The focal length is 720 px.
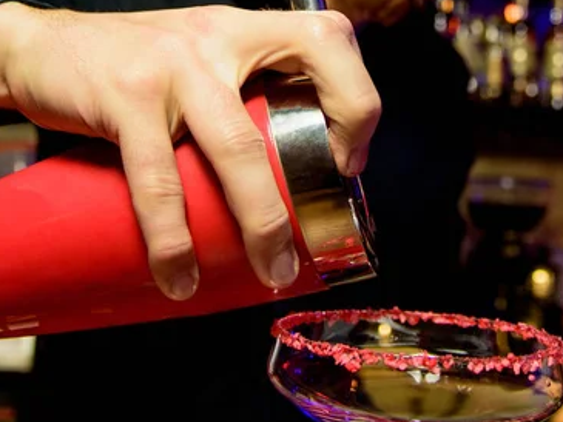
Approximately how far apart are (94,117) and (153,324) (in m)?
0.52

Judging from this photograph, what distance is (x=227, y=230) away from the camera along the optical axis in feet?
1.47

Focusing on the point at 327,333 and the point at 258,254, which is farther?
the point at 327,333

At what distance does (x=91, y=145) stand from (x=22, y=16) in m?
0.11

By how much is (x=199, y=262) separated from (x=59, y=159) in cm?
12

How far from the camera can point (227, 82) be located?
0.43 m

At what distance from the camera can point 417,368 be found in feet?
1.40

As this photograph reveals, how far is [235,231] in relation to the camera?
1.47 feet

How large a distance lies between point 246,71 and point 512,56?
1892mm

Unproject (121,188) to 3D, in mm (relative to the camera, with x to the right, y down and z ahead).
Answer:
(-102, -14, 465)

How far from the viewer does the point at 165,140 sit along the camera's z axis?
42 centimetres

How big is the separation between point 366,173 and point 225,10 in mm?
714

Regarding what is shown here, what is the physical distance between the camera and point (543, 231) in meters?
2.34

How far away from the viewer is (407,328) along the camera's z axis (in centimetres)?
59

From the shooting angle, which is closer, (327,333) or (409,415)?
(409,415)

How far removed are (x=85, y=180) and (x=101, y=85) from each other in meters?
0.07

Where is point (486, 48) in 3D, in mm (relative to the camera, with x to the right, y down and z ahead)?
(612, -484, 2139)

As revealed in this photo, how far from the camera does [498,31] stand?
218cm

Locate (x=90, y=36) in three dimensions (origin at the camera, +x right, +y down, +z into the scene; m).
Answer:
(-0.12, -0.11, 0.46)

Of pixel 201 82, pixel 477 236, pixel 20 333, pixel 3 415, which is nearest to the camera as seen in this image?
pixel 201 82

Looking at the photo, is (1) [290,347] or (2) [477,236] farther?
(2) [477,236]

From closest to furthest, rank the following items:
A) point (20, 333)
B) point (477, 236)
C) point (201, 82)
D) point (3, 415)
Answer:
point (201, 82), point (20, 333), point (3, 415), point (477, 236)

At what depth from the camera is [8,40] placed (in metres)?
0.51
